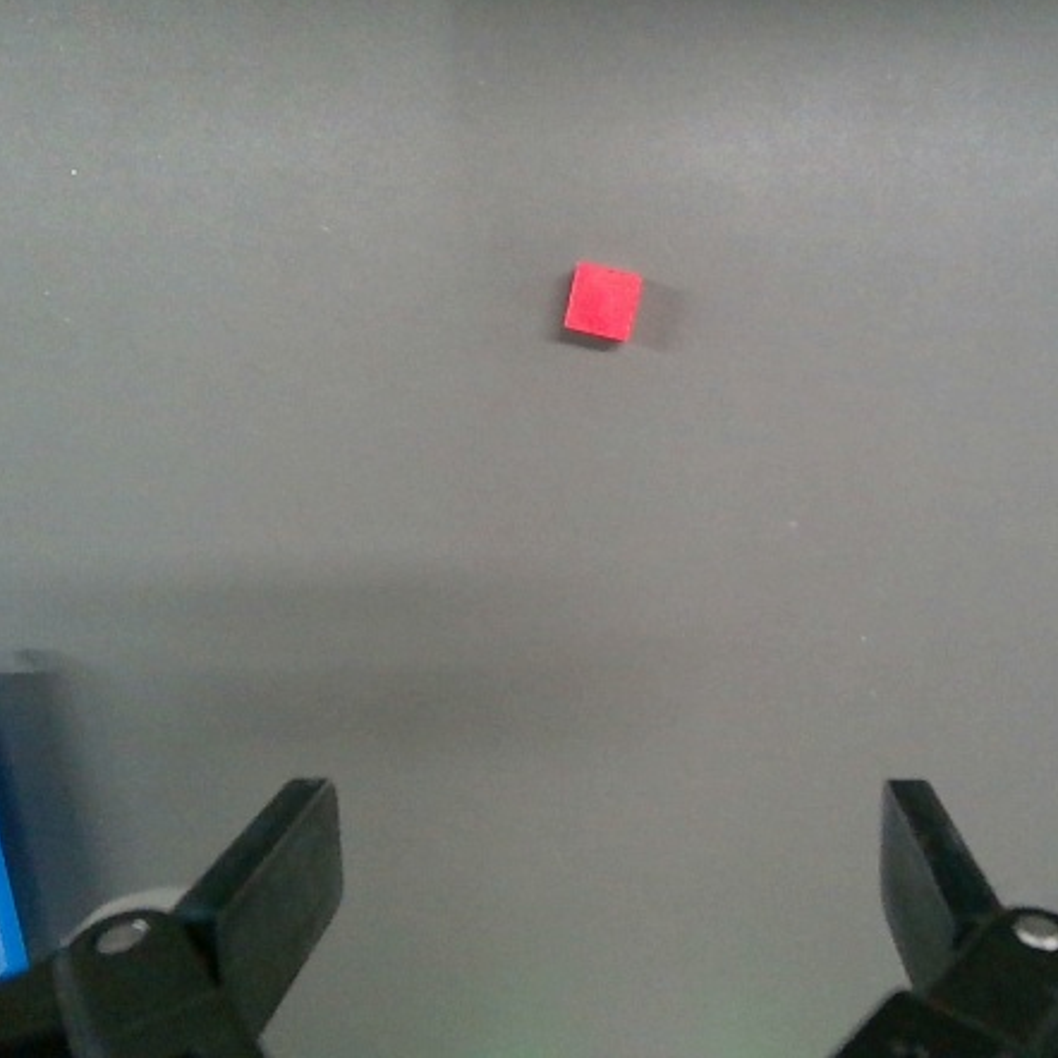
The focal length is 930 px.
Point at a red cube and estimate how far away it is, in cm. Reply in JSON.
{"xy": [606, 293], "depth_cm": 51.9}
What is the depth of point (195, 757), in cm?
57.6
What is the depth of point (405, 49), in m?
0.503
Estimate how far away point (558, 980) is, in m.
0.613
